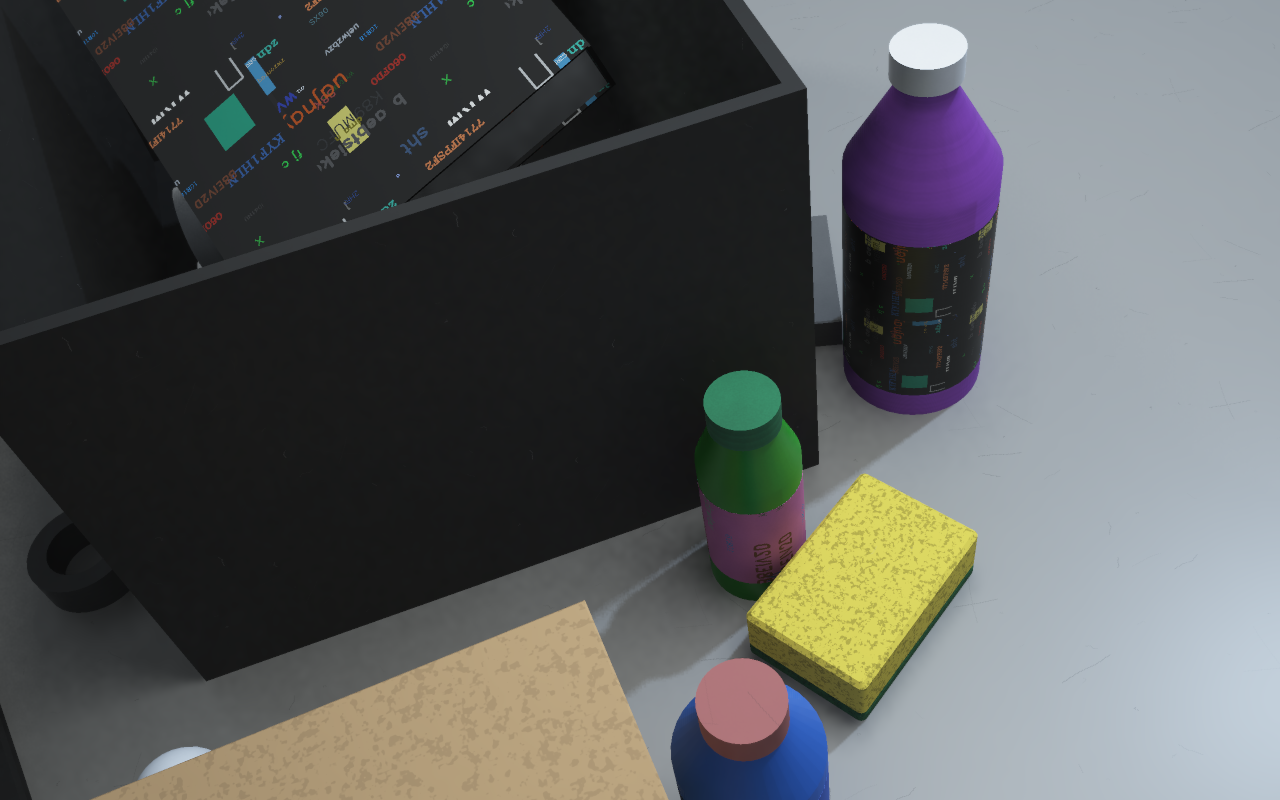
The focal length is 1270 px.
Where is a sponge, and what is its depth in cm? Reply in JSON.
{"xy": [861, 594], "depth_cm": 52.6}
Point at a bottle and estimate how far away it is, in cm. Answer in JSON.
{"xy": [918, 231], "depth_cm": 52.7}
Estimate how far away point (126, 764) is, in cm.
55.5
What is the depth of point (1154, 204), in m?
0.690
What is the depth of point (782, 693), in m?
0.409
